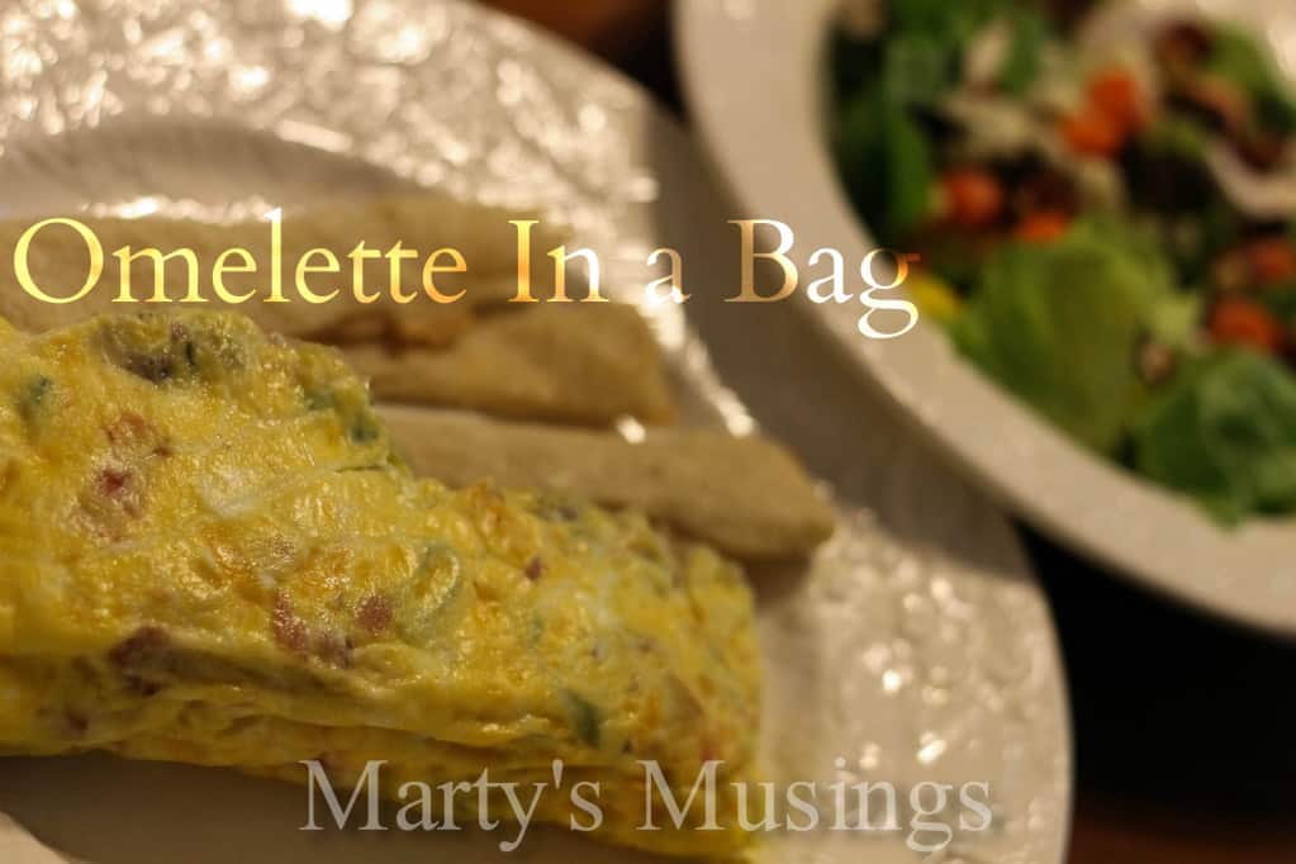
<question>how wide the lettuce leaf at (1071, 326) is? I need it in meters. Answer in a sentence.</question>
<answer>For the lettuce leaf at (1071, 326), the width is 0.045 m.</answer>
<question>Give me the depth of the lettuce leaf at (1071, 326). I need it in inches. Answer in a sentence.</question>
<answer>The lettuce leaf at (1071, 326) sits 15.6 in from the camera.</answer>
